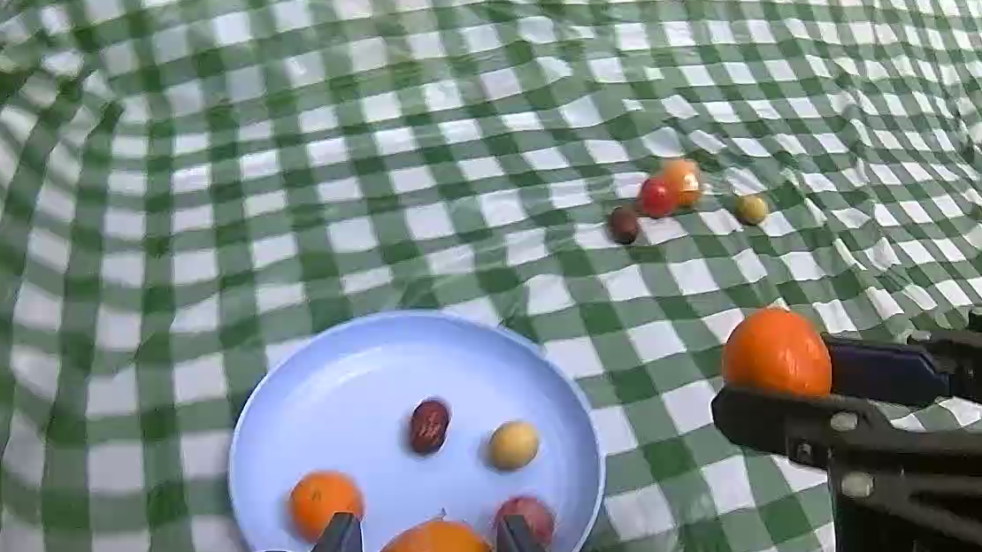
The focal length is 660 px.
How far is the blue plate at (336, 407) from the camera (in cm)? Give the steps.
Actual size: about 20.1 cm
Opposite edges: (231, 441), (595, 430)
Size in pixels = sqrt((595 - 231)^2 + (441 - 430)^2) = 364 px
Depth = focal length * actual size / size in pixels = 660 * 20.1 / 364 = 36.4 cm
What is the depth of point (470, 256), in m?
0.479
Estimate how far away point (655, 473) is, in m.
0.359
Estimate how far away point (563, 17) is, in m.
0.626
